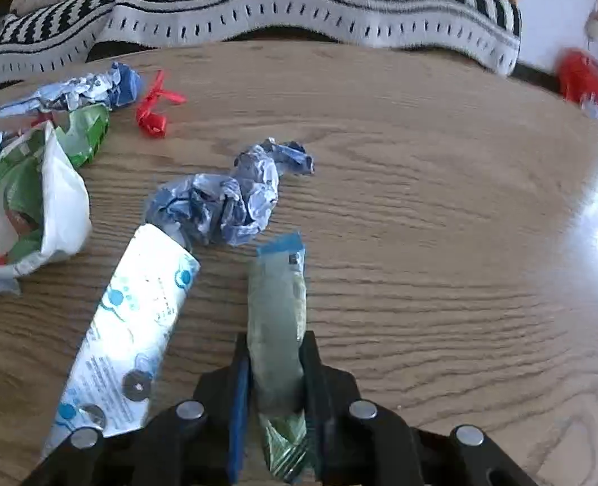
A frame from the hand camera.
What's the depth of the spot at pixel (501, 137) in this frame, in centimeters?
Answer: 23.4 centimeters
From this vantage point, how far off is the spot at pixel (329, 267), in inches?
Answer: 6.0 inches
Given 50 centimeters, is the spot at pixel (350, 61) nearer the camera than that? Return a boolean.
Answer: true
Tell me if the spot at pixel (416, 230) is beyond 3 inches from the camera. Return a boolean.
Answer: true
